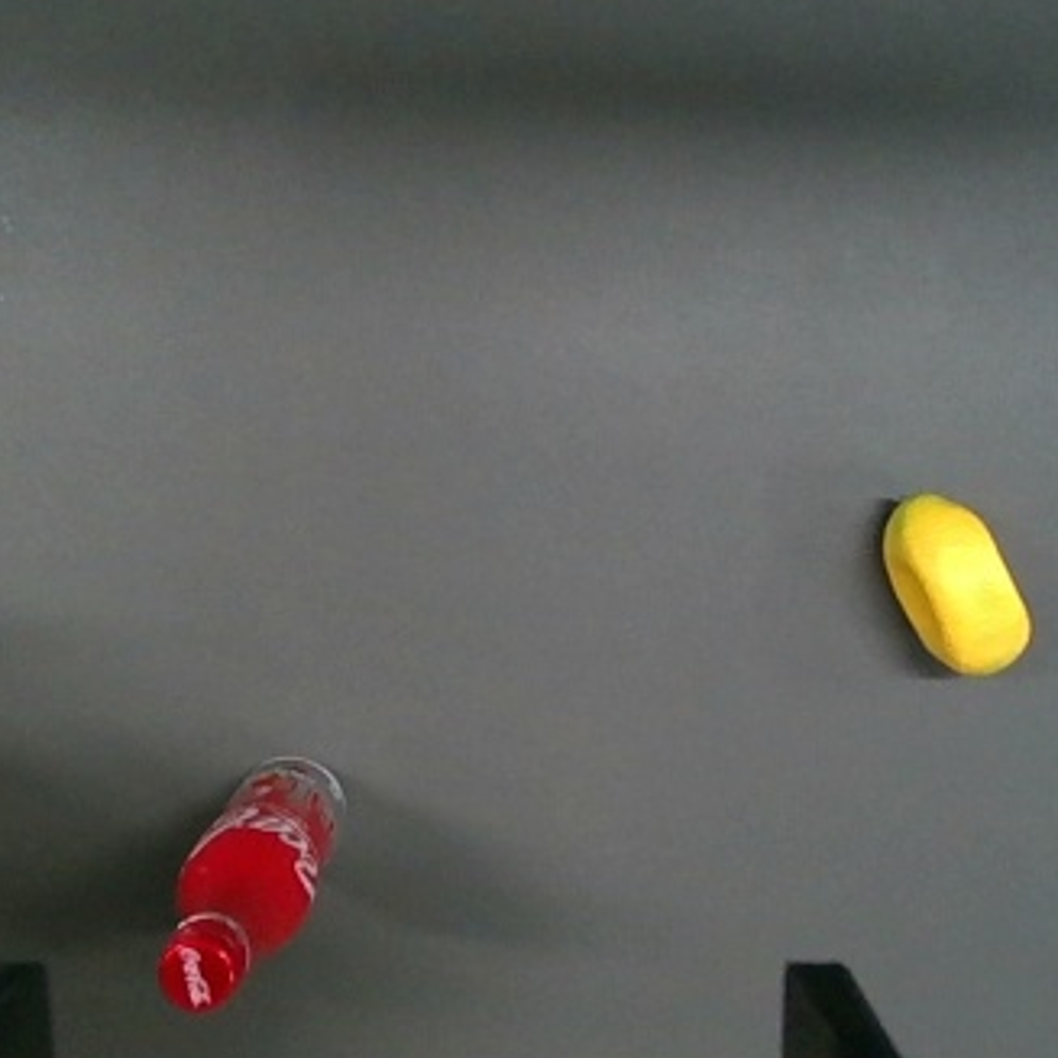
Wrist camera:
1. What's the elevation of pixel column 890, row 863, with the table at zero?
Its height is 0.0in.
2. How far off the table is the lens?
It's 23.2in up.
